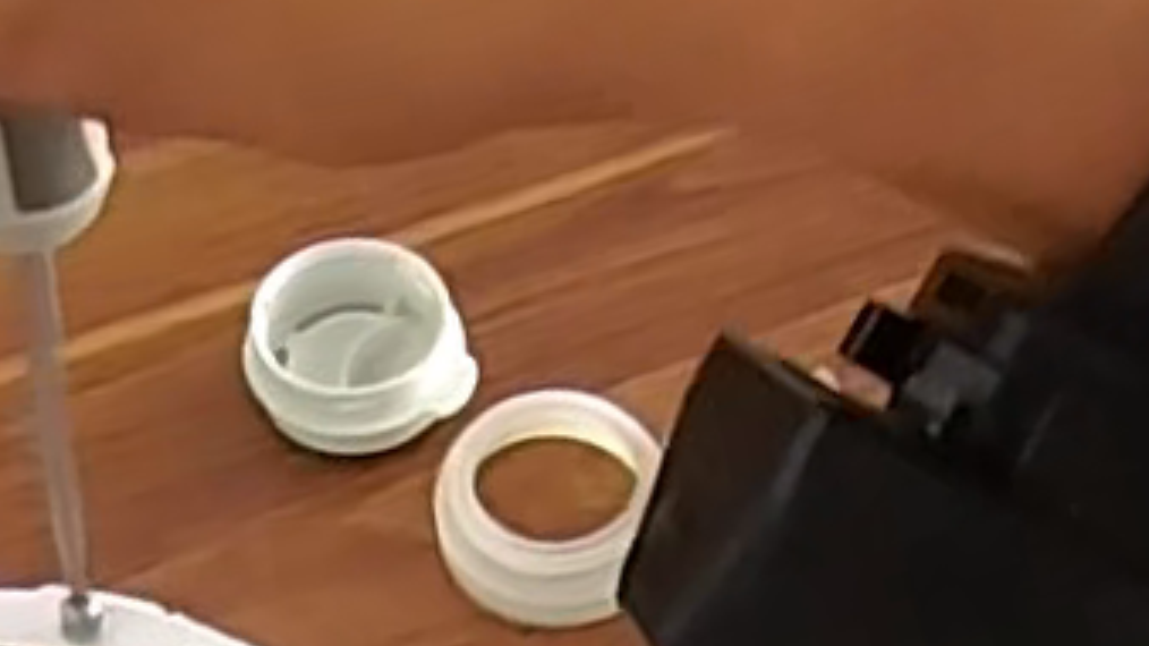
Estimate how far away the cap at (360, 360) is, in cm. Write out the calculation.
Opposite edges: (241, 363), (478, 363)
Real size ~ 4.7 cm
Apparent size = 478 - 241 = 237 px
Focal length ~ 2020 px
Depth = focal length * real size / apparent size = 2020 * 4.7 / 237 = 40.1 cm
